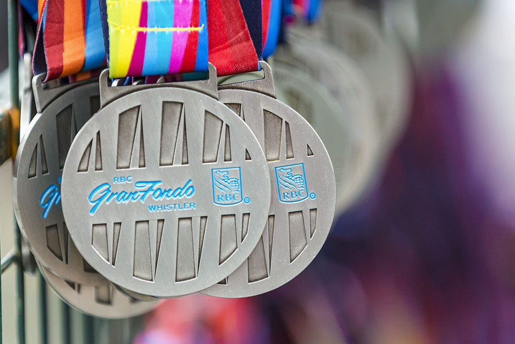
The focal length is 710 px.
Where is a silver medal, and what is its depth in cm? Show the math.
Location: (287, 190)
Opposite edges: (268, 65), (282, 283)
Size in the image = √((282 − 268)² + (283 − 65)²) = 218 px
Physical size ≈ 7.3 cm
Distance = focal length × physical size / size in the image = 710 × 7.3 / 218 = 23.8 cm
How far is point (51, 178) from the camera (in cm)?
24.3
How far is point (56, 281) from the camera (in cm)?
24.8
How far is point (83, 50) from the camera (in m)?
0.250
